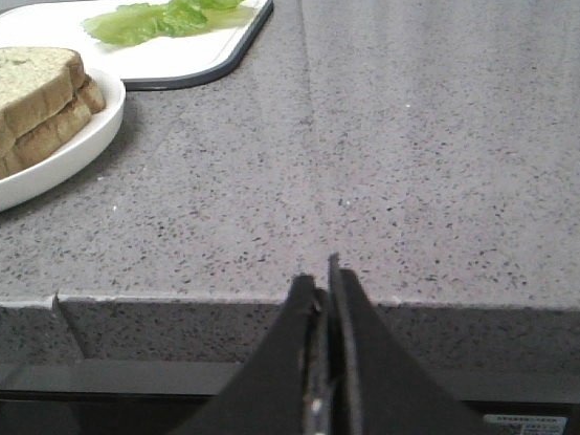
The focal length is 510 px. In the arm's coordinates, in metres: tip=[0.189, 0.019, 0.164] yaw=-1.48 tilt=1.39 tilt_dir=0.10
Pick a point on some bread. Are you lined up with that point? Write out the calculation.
Bread: at (41, 96)
Spot straight below the gripper: below the image
Gap right in the image ~ -0.158 m
Gap up in the image ~ 0.185 m
Image right, in the arm's axes = (cos(yaw), sin(yaw)) = (cos(-1.48), sin(-1.48)) = (0.091, -0.996)
Image up, in the arm's axes = (-sin(yaw), cos(yaw)) = (0.996, 0.091)
Move = gap right * image right + gap up * image up = -0.158 * (0.091, -0.996) + 0.185 * (0.996, 0.091) = (0.170, 0.174) m
Goal = tip + move = (0.189, 0.019) + (0.170, 0.174) = (0.359, 0.193) m
Distance to move = sqrt(0.170**2 + 0.174**2) = 0.243 m
Lined up (within 0.02 m)? 0.243 >= 0.02, so no
